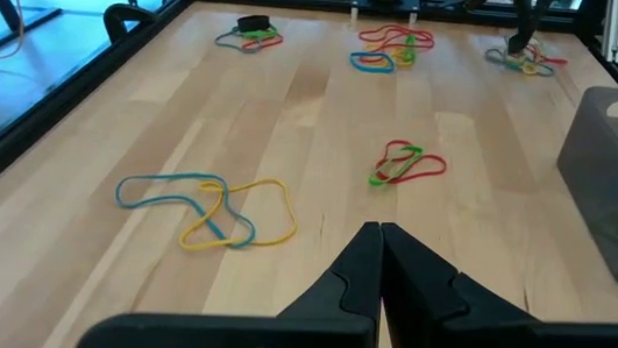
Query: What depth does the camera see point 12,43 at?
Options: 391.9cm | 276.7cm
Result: 276.7cm
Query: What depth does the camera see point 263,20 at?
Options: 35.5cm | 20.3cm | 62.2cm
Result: 62.2cm
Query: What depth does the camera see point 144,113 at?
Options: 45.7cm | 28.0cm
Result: 45.7cm
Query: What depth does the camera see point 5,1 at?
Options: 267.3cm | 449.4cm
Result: 267.3cm
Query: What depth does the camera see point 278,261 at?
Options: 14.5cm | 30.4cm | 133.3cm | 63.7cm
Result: 30.4cm
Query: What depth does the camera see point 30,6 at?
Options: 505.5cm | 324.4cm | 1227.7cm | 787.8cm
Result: 324.4cm
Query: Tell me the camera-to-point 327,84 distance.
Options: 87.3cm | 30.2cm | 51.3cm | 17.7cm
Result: 51.3cm
